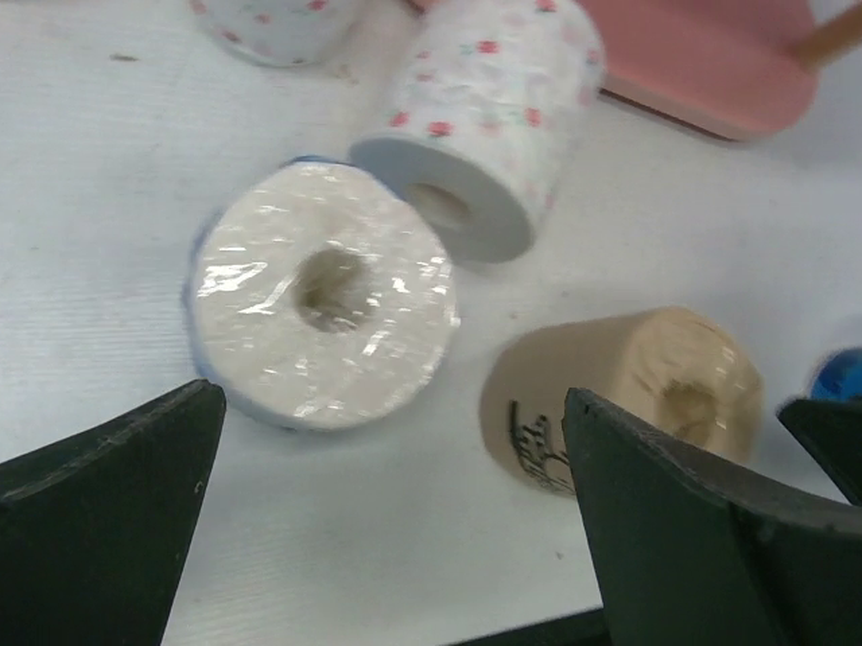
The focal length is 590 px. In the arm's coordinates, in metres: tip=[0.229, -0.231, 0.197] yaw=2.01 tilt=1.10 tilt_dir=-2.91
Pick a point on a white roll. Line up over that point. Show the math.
White roll: pixel (466, 147)
Going straight down, the gripper lands at: (317, 407)
Gap right in the image ≈ 0.063 m
Gap up in the image ≈ 0.117 m
Image right, in the arm's axes = (cos(yaw), sin(yaw)) = (cos(2.01), sin(2.01)) = (-0.425, 0.905)
Image up, in the arm's axes = (-sin(yaw), cos(yaw)) = (-0.905, -0.425)
Move = gap right * image right + gap up * image up = 0.063 * (-0.425, 0.905) + 0.117 * (-0.905, -0.425) = (-0.133, 0.007) m
Goal = tip + move = (0.229, -0.231) + (-0.133, 0.007) = (0.096, -0.224) m
Length of the move = sqrt((-0.133)^2 + 0.007^2) = 0.133 m
Already lined up (within 0.02 m)? 0.133 >= 0.02, so no
